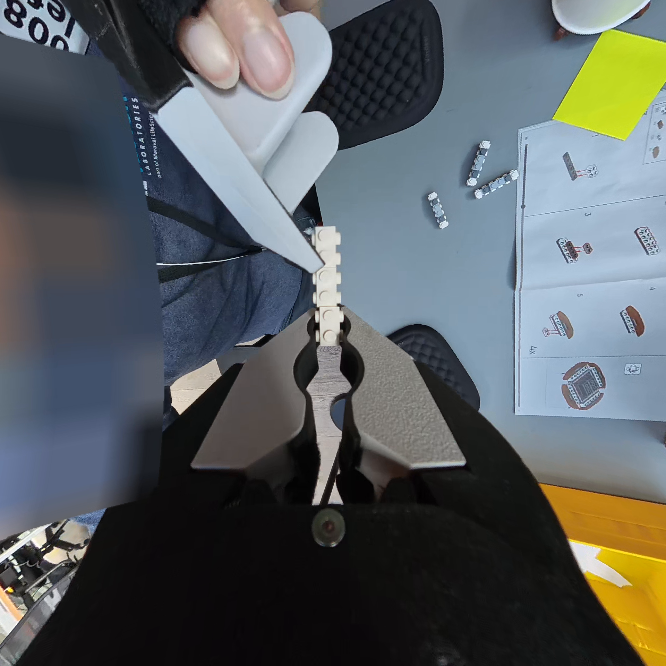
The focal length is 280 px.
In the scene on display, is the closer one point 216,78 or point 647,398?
point 216,78

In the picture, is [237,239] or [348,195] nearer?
[237,239]

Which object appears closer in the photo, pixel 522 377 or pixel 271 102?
pixel 271 102

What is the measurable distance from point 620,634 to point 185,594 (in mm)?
66

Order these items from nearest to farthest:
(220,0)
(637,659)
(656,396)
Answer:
(637,659), (220,0), (656,396)

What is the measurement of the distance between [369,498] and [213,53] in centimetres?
35.3

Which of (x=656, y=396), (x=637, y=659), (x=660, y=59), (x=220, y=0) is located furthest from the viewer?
(x=656, y=396)

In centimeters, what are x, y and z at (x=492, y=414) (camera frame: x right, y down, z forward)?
(25.9, 13.2, 45.2)

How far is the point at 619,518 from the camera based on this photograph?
0.389 metres

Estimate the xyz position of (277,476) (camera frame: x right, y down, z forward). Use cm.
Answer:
(-1.4, 3.6, 7.0)

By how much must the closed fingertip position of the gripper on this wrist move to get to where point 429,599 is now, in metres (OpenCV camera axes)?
(0.016, 0.053, -0.111)

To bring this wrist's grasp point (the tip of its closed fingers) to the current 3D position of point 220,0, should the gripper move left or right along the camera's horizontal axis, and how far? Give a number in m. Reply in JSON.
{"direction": "left", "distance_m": 0.030}

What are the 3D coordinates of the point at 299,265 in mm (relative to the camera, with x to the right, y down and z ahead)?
(-12, -24, 101)

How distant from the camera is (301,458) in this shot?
0.247 ft

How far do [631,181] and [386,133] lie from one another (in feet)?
0.937

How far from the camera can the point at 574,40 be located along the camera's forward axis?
0.963 ft

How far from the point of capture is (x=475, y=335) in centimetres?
42.3

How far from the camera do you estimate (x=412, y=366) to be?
94 mm

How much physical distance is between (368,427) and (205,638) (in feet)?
0.154

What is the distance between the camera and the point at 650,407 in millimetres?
374

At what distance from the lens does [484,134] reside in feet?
1.127

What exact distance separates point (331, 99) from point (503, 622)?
1.593 feet

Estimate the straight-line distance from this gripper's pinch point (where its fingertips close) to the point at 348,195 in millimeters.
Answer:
332

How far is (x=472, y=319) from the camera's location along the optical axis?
0.418m

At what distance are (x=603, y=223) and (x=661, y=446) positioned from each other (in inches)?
12.62

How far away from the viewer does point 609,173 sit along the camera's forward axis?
316 millimetres

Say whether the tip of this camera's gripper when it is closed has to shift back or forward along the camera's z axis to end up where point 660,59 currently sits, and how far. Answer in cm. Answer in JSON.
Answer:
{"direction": "forward", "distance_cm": 12.4}
